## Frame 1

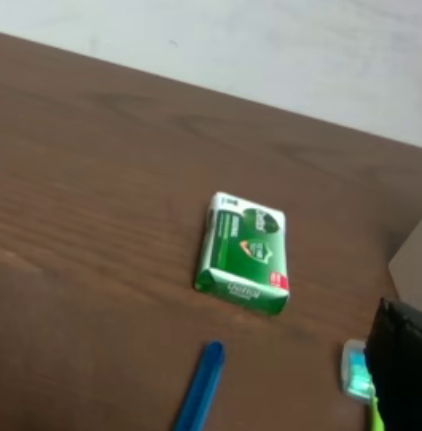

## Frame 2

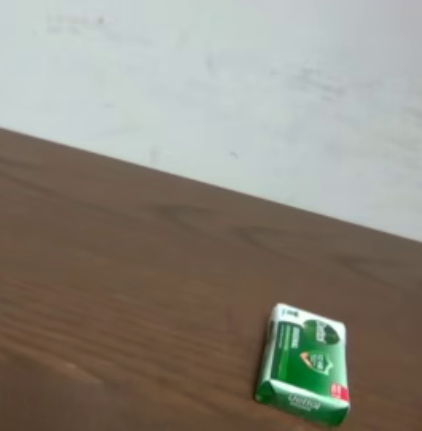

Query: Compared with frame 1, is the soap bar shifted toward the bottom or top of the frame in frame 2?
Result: Bottom.
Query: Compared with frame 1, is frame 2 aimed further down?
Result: No.
